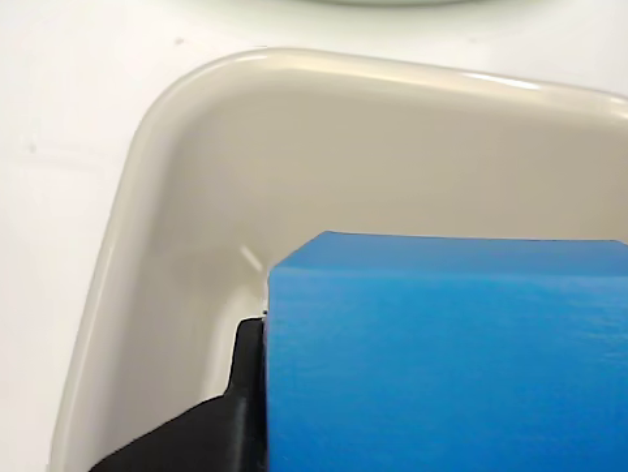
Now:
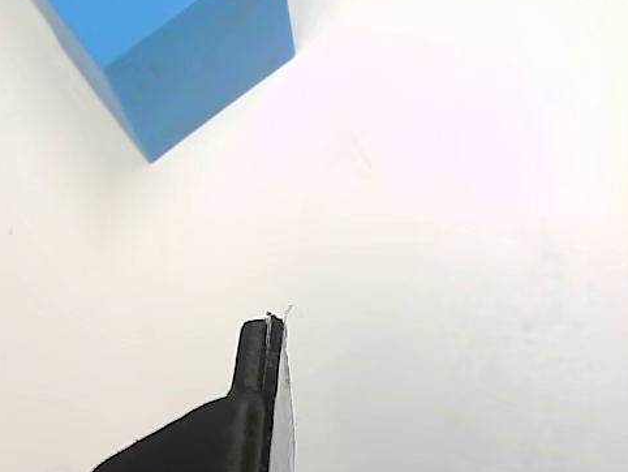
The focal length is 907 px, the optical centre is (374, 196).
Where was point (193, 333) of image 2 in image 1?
out of view
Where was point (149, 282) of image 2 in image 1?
out of view
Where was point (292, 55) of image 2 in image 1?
out of view
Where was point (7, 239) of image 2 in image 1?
out of view
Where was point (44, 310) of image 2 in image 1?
out of view
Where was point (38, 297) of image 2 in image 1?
out of view
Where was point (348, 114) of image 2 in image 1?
out of view
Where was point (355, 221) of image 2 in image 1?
out of view
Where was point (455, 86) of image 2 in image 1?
out of view
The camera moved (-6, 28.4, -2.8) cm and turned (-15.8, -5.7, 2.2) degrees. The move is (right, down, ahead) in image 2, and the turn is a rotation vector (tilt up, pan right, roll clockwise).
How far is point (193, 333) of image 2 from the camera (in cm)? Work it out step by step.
In image 1: out of view, so can't triangulate
Depth ≈ 21.6 cm
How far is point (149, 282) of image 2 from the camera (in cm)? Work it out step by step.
In image 1: out of view, so can't triangulate
Depth ≈ 22.1 cm
